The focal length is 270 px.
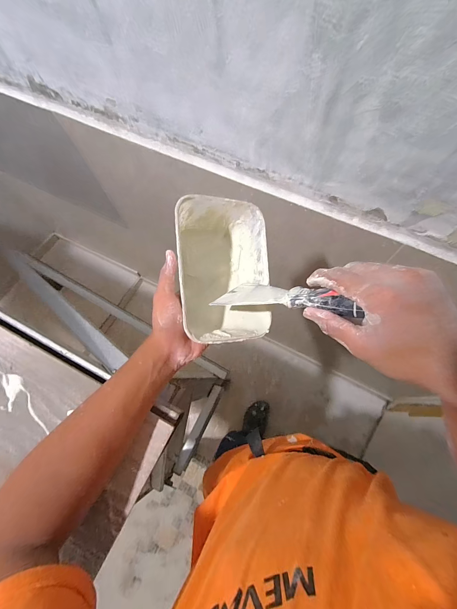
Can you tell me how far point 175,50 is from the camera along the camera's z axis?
37.6 centimetres

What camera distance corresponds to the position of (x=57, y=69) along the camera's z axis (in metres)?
0.524

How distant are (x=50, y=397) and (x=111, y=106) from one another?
541 millimetres

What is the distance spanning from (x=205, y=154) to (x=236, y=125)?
104 mm

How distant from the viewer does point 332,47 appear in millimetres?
284

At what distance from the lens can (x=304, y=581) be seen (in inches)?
8.25

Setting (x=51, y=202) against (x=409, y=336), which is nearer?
(x=409, y=336)

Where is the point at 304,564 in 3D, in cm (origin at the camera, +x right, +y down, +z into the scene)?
(6.1, 20.2, 22.2)

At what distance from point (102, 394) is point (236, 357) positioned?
1158 mm

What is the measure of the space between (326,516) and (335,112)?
462mm

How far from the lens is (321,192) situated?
0.464 meters

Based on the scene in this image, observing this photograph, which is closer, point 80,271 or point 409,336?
point 409,336

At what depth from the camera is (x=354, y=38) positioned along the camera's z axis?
0.269m

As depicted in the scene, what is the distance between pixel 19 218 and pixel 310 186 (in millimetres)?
1640

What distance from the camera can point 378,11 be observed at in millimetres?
243

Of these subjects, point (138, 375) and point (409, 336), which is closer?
point (409, 336)

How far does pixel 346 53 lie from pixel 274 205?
0.376 m

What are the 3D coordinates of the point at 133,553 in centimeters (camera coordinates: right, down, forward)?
(-39.9, 105.3, 124.1)

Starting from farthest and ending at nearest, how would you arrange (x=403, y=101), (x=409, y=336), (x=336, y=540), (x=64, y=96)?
(x=64, y=96) → (x=403, y=101) → (x=336, y=540) → (x=409, y=336)

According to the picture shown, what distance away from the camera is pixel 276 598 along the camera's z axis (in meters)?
0.202

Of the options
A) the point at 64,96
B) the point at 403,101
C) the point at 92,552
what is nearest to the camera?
the point at 403,101

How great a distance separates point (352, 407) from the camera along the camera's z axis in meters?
1.362

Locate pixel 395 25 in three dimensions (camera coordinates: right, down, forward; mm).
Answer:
(163, -272, 245)
